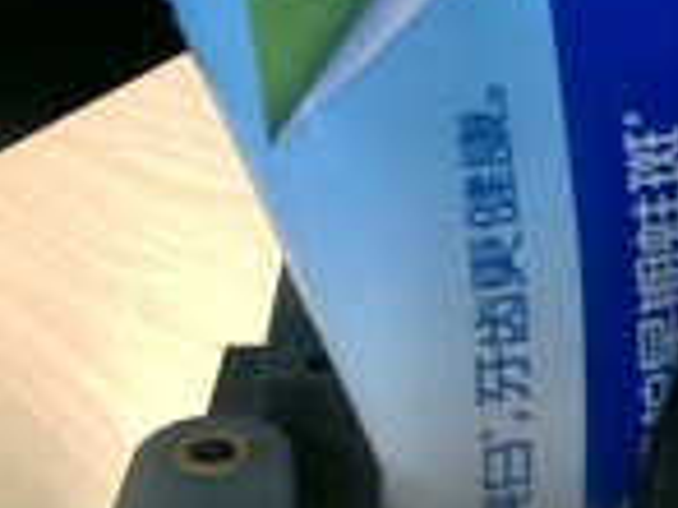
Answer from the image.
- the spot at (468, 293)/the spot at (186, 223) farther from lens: the spot at (186, 223)
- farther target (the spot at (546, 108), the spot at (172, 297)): the spot at (172, 297)
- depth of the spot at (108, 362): 41cm
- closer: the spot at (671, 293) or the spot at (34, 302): the spot at (671, 293)
